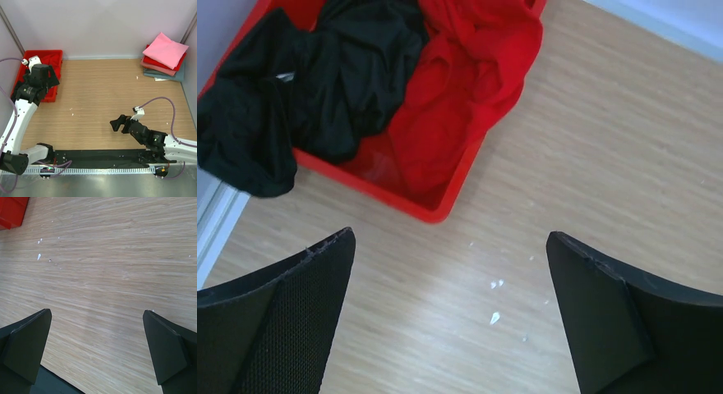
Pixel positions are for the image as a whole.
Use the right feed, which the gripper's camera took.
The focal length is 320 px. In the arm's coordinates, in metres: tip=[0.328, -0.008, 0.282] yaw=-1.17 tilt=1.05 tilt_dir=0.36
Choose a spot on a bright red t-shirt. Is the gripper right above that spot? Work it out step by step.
Bright red t-shirt: at (460, 91)
Going straight down, the gripper lands at: (438, 248)
Offset right in the image ≈ 0.026 m
Offset up in the image ≈ 0.205 m
Image right, in the arm's axes = (cos(yaw), sin(yaw)) = (cos(-1.17), sin(-1.17)) = (0.390, -0.921)
Image up, in the arm's axes = (-sin(yaw), cos(yaw)) = (0.921, 0.390)
Move = offset right × image right + offset up × image up = 0.026 × (0.390, -0.921) + 0.205 × (0.921, 0.390) = (0.199, 0.056) m
Goal = tip + move = (0.328, -0.008) + (0.199, 0.056) = (0.527, 0.048) m
Distance to move = √(0.199² + 0.056²) = 0.207 m
Lined up (within 0.02 m)? 0.207 ≥ 0.02, so no
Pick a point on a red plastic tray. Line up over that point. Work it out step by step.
Red plastic tray: at (430, 212)
Going straight down, the gripper lands at: (438, 248)
Offset right in the image ≈ -0.010 m
Offset up in the image ≈ 0.037 m
Image right, in the arm's axes = (cos(yaw), sin(yaw)) = (cos(-1.17), sin(-1.17)) = (0.390, -0.921)
Image up, in the arm's axes = (-sin(yaw), cos(yaw)) = (0.921, 0.390)
Move = offset right × image right + offset up × image up = -0.010 × (0.390, -0.921) + 0.037 × (0.921, 0.390) = (0.030, 0.024) m
Goal = tip + move = (0.328, -0.008) + (0.030, 0.024) = (0.358, 0.016) m
Distance to move = √(0.030² + 0.024²) = 0.038 m
Already lined up (within 0.02 m)? 0.038 ≥ 0.02, so no
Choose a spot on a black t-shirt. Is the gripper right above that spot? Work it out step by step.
Black t-shirt: at (304, 91)
Going straight down, the gripper lands at: (438, 248)
Offset right in the image ≈ -0.153 m
Offset up in the image ≈ 0.171 m
Image right, in the arm's axes = (cos(yaw), sin(yaw)) = (cos(-1.17), sin(-1.17)) = (0.390, -0.921)
Image up, in the arm's axes = (-sin(yaw), cos(yaw)) = (0.921, 0.390)
Move = offset right × image right + offset up × image up = -0.153 × (0.390, -0.921) + 0.171 × (0.921, 0.390) = (0.098, 0.208) m
Goal = tip + move = (0.328, -0.008) + (0.098, 0.208) = (0.426, 0.200) m
Distance to move = √(0.098² + 0.208²) = 0.230 m
Lined up (within 0.02 m)? 0.230 ≥ 0.02, so no
